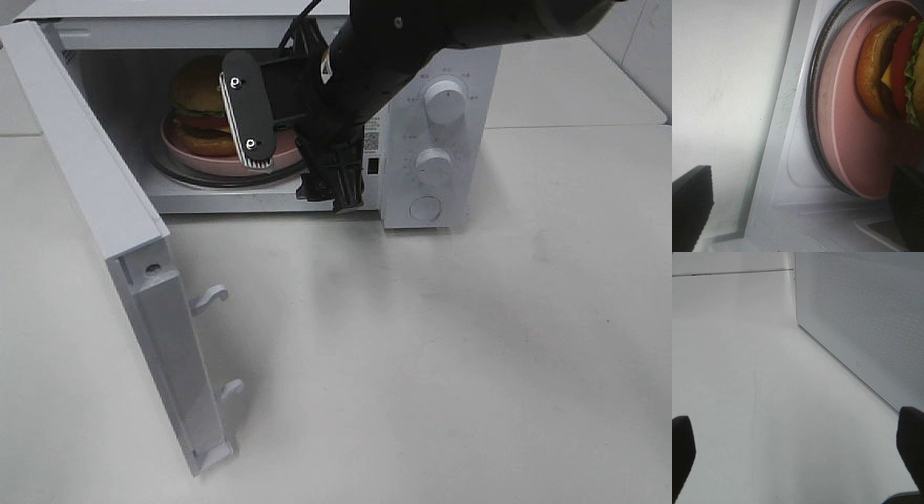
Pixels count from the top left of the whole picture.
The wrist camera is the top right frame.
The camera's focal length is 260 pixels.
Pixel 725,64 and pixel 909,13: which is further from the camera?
Pixel 909,13.

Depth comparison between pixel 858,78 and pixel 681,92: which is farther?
Pixel 858,78.

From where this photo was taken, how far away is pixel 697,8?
Roughly 22.1 cm.

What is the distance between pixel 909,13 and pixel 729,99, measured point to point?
Roughly 22.3 cm.

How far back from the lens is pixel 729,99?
Roughly 25.1 cm.

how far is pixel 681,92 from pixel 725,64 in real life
Roughly 4.6 cm.

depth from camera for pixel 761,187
Roughly 23.2 cm.

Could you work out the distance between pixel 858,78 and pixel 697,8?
Roughly 16.6 cm.

